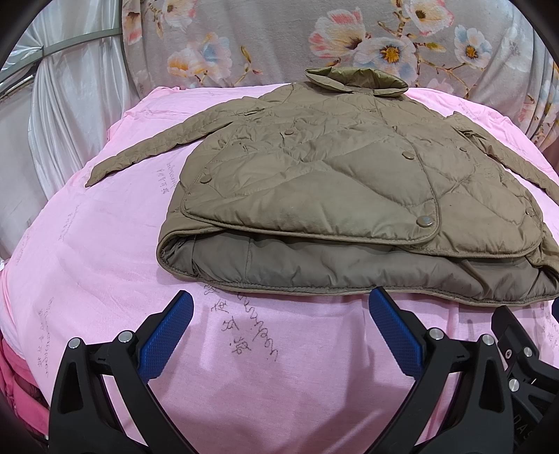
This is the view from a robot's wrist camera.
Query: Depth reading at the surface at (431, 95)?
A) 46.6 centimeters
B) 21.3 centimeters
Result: A)
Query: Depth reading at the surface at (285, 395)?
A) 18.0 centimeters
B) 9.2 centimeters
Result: B)
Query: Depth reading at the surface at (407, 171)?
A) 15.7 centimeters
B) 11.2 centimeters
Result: A)
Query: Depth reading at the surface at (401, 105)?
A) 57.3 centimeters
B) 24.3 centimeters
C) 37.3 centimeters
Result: C)
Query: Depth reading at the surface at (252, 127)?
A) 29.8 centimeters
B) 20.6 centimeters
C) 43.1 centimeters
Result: A)
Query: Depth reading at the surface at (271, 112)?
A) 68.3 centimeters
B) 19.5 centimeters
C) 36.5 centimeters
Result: C)
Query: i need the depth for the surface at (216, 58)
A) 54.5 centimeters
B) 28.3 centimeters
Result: A)
